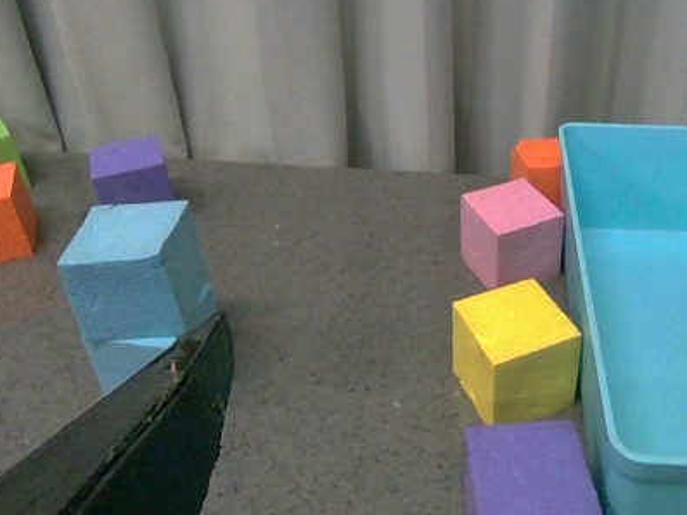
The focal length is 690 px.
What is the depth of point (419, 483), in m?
0.393
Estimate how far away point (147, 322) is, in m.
0.405
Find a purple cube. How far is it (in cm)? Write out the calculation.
Position in the image: (535, 514)
Endpoints: (467, 507), (598, 500)
Apparent size = sqrt((598 - 467)**2 + (507 - 500)**2) = 131 px
Actual size ~ 6.1 cm
Distance = focal length * actual size / apparent size = 690 * 6.1 / 131 = 32.1 cm
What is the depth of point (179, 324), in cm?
40.9
